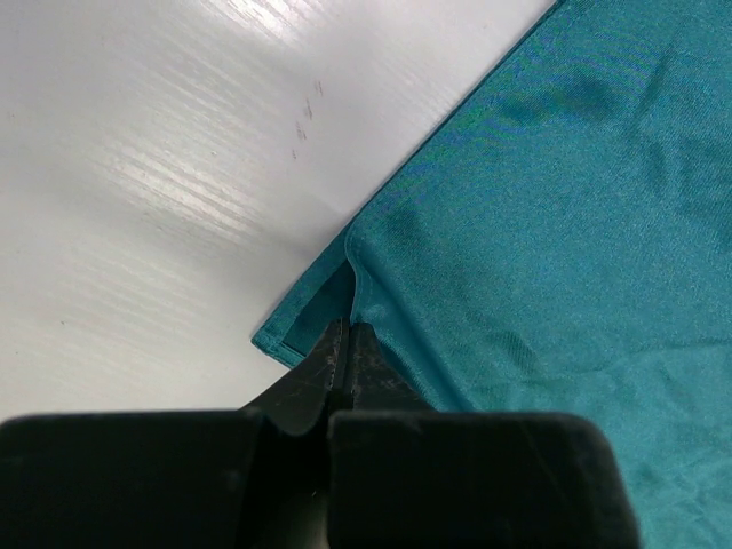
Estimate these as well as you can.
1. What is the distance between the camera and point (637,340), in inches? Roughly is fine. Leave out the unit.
8
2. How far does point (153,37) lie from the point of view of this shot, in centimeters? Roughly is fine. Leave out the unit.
13
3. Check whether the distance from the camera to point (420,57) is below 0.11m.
No.
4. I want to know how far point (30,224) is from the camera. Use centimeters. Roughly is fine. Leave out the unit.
15
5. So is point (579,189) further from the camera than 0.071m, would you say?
Yes.
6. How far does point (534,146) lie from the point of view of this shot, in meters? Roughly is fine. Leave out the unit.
0.16
